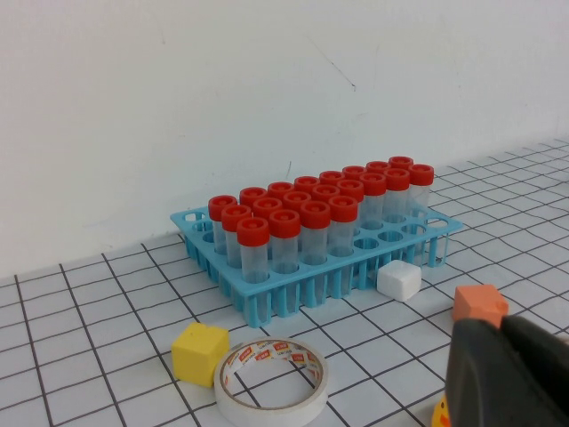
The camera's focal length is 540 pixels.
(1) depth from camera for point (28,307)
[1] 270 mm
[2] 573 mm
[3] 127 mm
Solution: 2
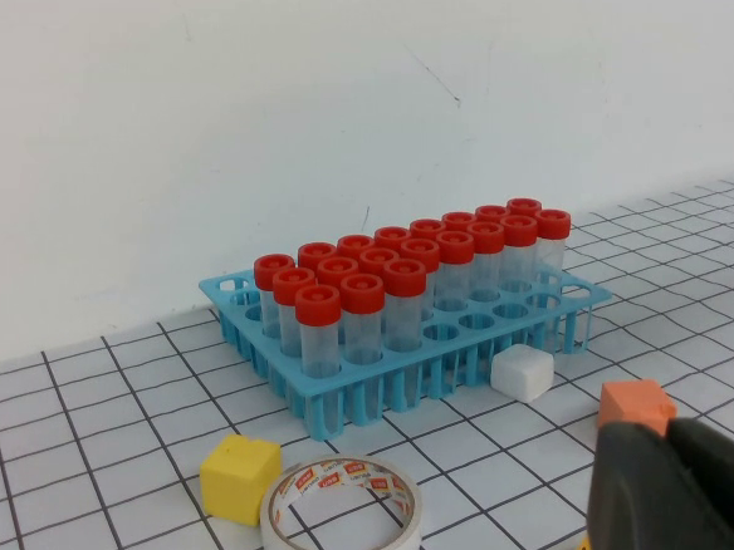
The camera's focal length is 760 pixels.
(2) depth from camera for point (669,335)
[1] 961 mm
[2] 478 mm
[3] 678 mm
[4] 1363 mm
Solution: 3
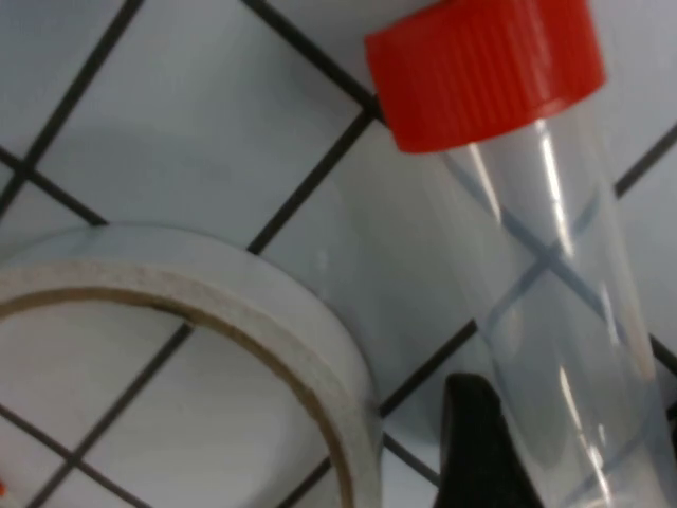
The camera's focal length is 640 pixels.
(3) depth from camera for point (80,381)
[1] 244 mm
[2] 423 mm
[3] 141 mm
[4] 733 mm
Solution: 3
